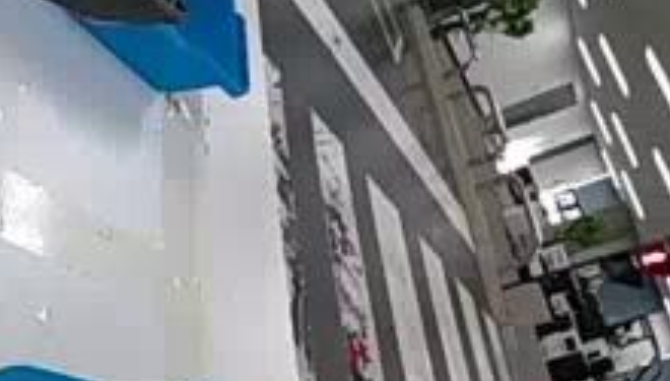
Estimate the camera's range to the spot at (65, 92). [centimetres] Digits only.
51.7
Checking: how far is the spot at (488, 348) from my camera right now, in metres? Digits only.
5.814
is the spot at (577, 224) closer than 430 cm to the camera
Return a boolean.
False
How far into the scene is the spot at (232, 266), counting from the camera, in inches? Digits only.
25.2
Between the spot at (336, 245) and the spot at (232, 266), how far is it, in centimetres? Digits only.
259.1
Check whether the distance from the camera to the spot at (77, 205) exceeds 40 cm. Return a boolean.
True
